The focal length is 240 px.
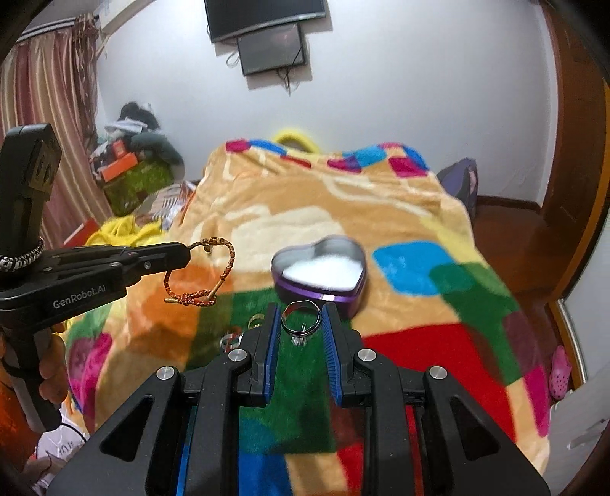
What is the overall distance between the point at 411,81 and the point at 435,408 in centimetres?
155.7

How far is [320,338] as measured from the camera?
19.6cm

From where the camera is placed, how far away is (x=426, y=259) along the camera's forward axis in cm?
26.1

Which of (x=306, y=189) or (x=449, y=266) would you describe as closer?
(x=449, y=266)

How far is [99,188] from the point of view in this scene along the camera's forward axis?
128.0cm

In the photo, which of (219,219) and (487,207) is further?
(487,207)

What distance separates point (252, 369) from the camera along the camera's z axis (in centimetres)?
7.3

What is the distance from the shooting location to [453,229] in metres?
0.439

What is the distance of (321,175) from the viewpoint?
2.286 ft

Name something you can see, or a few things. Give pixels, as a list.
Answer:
- bracelet [199,267]
- silver ring [300,317]

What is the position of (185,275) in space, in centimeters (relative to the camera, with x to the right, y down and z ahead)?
(-14.4, 2.9, 27.9)

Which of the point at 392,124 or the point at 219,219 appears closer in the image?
the point at 219,219

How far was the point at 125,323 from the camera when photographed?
207 mm

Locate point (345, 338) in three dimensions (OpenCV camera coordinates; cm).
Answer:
(1.9, 3.4, 8.6)

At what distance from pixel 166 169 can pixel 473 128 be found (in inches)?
90.01

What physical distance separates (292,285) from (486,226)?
1.577 metres

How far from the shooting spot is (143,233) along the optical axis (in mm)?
584

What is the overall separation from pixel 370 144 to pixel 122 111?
6.526ft
